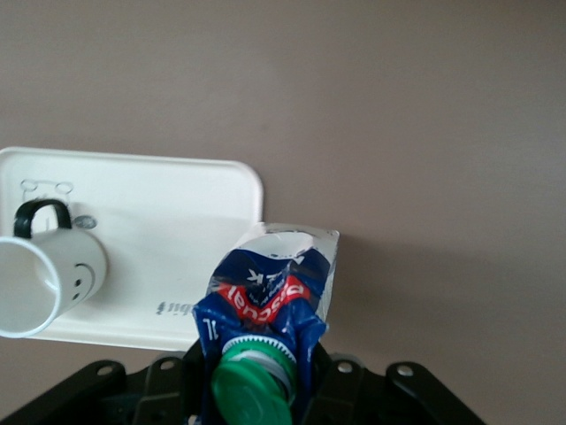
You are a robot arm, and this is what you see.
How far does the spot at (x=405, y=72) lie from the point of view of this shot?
approx. 352 mm
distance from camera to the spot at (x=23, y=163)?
approx. 379 mm
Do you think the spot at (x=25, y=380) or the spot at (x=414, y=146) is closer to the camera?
the spot at (x=414, y=146)
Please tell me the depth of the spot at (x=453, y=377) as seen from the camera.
approx. 394 mm
